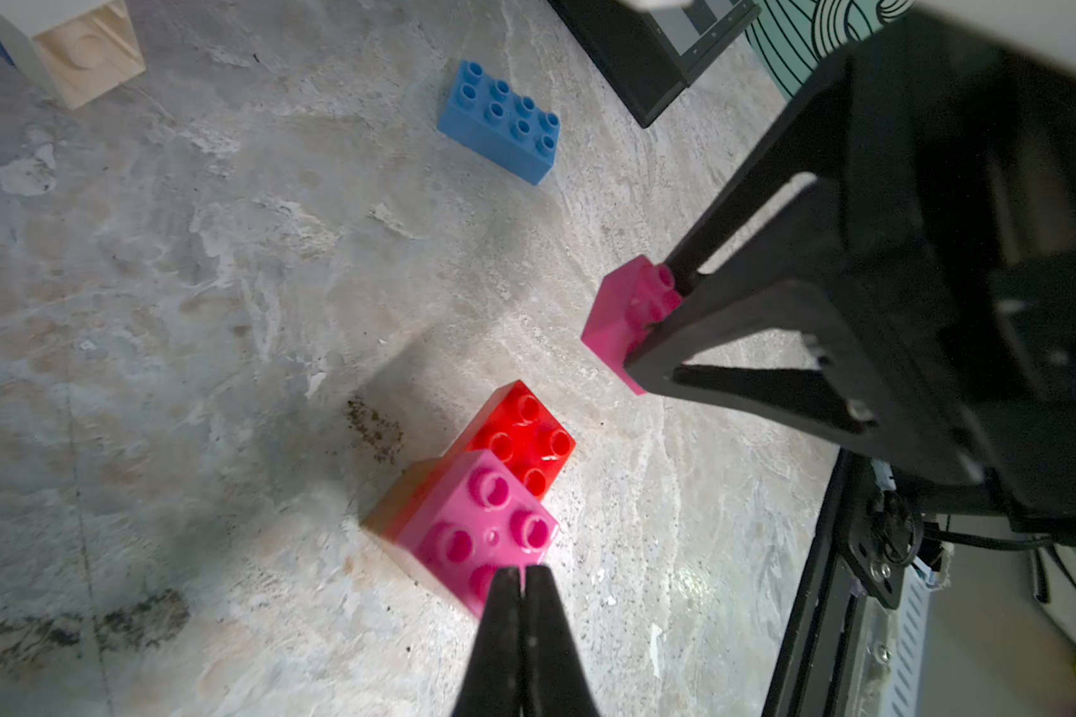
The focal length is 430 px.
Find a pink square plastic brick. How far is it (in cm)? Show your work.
Position in the image: (636, 298)
Edges: (610, 368), (653, 264)
Span in pixels = √((653 − 610)² + (368 − 264)²) = 113 px
Real span ≈ 3.5 cm
Depth = focal length × real span / span in pixels = 430 × 3.5 / 113 = 13.3 cm
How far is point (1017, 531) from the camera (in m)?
0.289
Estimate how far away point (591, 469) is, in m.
0.221
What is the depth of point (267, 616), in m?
0.147
